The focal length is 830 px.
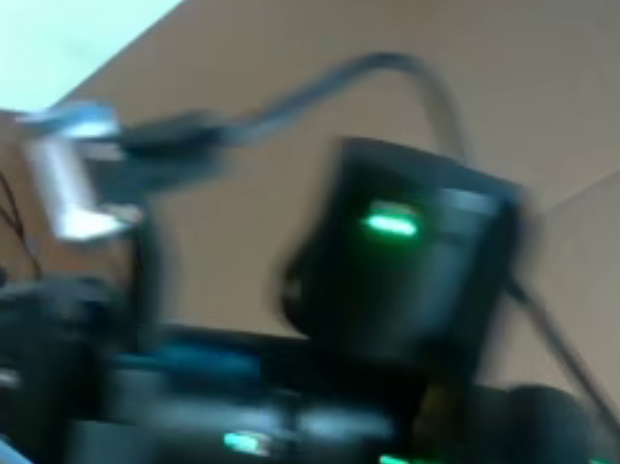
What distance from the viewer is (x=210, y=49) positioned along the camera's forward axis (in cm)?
97.3

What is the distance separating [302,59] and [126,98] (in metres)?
0.222

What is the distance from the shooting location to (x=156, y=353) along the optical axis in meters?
0.259

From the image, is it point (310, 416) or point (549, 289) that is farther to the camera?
point (549, 289)

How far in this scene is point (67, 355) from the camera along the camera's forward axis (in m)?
0.237

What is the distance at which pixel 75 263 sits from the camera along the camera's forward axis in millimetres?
941

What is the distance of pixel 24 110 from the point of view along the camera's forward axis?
3.312 feet

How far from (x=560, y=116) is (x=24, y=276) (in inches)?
22.19

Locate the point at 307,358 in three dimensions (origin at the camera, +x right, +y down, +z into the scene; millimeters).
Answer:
(-2, 44, 287)

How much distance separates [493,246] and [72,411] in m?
0.137

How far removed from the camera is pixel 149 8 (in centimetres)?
95.3

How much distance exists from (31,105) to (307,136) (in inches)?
13.67

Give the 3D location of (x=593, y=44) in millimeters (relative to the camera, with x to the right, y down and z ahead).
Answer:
(265, -176, 866)

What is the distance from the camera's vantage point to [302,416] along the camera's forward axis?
27.4 centimetres

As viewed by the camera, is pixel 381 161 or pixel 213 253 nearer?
pixel 381 161

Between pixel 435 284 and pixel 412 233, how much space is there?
19 millimetres

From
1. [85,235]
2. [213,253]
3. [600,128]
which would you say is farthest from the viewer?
[213,253]

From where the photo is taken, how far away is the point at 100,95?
40.12 inches

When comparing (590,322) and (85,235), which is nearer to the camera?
(85,235)

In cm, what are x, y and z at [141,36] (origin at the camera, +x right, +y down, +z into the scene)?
(-20.3, -23.1, 99.7)

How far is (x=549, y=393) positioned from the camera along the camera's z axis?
0.304 m

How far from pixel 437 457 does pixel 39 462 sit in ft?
0.419

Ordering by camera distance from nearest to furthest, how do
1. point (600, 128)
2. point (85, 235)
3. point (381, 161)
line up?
point (85, 235)
point (381, 161)
point (600, 128)
